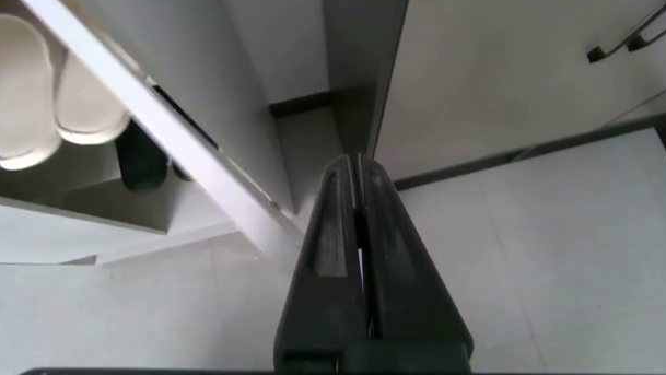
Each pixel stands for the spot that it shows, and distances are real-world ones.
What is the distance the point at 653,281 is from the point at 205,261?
123.0 cm

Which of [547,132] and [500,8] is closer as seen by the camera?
[500,8]

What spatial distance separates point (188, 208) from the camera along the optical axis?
0.874 m

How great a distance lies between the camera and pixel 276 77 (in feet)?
2.953

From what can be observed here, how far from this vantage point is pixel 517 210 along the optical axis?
102.1cm

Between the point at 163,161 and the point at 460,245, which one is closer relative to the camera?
the point at 163,161

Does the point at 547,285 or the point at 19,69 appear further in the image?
the point at 547,285

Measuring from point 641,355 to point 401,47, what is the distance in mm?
1123

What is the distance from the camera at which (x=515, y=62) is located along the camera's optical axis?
448mm

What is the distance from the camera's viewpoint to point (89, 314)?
98.9 cm

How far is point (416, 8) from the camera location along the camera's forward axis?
300 mm

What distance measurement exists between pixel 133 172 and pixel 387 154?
0.452 m

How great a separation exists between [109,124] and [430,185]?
0.833m

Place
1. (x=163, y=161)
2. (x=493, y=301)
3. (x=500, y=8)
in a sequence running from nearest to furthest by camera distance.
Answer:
(x=500, y=8) → (x=163, y=161) → (x=493, y=301)

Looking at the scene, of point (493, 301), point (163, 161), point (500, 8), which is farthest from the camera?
point (493, 301)

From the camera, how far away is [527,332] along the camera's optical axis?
964 mm

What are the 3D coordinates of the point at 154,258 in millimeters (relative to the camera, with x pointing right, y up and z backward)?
(-504, -201, -1011)

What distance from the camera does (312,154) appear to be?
1066 mm

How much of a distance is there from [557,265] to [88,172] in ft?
3.744

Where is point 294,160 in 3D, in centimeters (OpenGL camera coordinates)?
(-11.4, 8.1, -106.6)

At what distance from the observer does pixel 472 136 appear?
2.240 ft

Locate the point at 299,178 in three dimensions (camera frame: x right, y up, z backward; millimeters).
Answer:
(-100, 26, -1059)

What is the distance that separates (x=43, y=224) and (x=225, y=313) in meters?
0.551
